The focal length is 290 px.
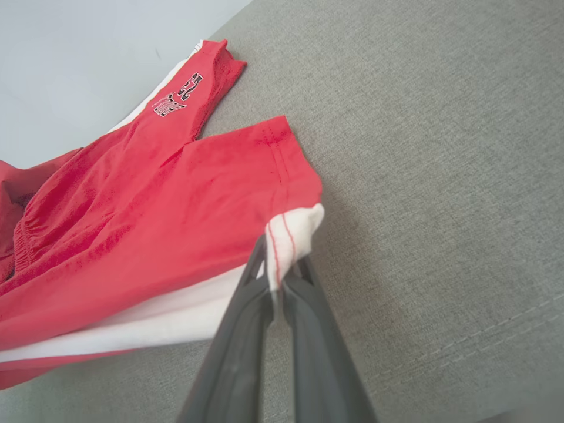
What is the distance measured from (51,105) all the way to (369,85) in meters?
0.705

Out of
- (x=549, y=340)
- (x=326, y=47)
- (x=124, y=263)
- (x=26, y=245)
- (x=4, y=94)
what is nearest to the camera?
(x=549, y=340)

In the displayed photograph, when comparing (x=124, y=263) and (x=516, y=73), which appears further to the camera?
(x=124, y=263)

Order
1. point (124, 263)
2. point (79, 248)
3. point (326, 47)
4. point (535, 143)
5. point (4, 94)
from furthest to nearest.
point (4, 94), point (79, 248), point (326, 47), point (124, 263), point (535, 143)

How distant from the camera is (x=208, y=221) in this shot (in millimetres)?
201

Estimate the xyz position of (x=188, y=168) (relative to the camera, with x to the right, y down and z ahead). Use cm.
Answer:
(-7.3, -3.4, 23.2)

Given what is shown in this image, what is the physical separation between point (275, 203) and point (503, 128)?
0.126 metres

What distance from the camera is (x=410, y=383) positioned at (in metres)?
0.122

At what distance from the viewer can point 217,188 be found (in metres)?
0.214

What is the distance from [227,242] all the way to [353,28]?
0.191 m

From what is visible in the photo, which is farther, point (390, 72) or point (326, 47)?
point (326, 47)

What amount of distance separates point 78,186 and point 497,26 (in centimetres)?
40.8

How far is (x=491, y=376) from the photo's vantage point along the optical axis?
11.0 cm

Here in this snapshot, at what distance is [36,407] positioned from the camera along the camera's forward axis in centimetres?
24.2

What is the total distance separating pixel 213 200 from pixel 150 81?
21.58 inches

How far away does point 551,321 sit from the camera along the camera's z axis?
0.353 ft

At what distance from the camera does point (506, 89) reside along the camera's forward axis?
0.481ft

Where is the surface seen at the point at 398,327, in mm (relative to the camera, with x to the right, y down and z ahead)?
(56, 56, 132)

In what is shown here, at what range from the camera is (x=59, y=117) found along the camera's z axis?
64.4 cm

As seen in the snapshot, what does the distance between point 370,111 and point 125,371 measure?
0.825ft

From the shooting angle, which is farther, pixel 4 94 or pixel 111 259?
pixel 4 94

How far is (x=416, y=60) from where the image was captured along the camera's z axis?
18.4cm

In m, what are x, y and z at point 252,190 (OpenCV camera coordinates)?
(-0.020, -0.014, 0.201)
